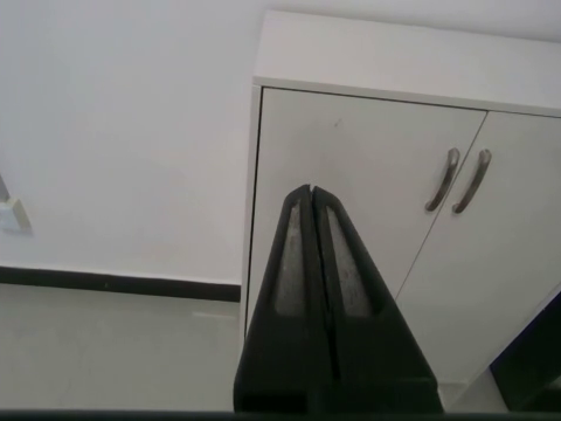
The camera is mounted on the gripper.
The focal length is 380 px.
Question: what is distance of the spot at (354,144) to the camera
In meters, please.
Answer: About 0.401 m.

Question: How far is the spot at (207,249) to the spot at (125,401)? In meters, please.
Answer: About 0.357 m.

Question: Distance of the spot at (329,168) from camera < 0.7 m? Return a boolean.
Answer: True

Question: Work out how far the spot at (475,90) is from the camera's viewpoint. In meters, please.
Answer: About 0.390 m.

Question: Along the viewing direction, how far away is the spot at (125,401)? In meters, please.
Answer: About 0.796 m.

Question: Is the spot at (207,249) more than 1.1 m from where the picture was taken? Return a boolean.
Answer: False

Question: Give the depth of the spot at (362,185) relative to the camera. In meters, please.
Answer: About 0.437 m.

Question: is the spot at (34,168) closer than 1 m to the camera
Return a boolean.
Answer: True

